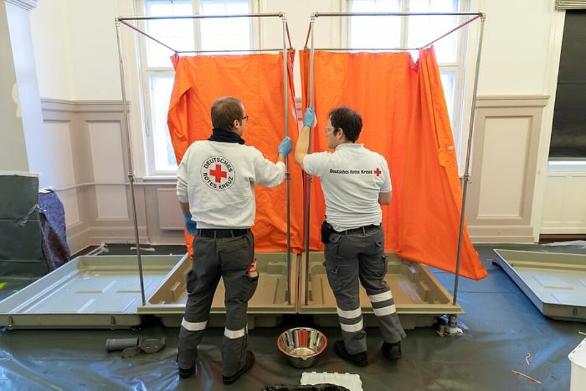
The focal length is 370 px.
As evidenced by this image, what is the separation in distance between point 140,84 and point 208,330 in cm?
245

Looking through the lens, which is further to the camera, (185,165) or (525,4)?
(525,4)

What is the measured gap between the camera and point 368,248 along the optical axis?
5.79ft

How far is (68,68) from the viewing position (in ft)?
11.2

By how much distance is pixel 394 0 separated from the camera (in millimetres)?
3412

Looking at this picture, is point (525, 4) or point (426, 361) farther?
point (525, 4)

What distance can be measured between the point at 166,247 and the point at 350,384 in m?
2.48

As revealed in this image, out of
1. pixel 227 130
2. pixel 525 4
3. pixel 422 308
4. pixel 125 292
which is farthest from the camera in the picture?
pixel 525 4

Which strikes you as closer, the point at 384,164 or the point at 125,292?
the point at 384,164

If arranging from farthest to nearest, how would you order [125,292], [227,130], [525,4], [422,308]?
[525,4]
[125,292]
[422,308]
[227,130]

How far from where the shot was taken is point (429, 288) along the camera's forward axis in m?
2.44

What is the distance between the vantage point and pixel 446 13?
1.89 metres

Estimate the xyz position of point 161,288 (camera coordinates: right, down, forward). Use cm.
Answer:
(-83, 58, 235)

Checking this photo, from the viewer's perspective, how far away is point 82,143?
11.7ft

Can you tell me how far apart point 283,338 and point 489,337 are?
3.81ft

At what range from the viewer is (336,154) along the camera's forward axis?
5.67 ft

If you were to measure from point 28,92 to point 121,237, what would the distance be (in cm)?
151

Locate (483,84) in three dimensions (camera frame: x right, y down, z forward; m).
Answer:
(1.72, -1.00, 3.38)

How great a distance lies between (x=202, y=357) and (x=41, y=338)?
97 cm

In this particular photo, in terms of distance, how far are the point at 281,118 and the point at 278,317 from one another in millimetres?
1330

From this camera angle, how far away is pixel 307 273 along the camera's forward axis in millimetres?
2225

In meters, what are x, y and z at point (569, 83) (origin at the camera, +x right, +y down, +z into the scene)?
(2.58, -1.05, 3.50)

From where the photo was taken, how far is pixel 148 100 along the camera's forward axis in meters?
3.54
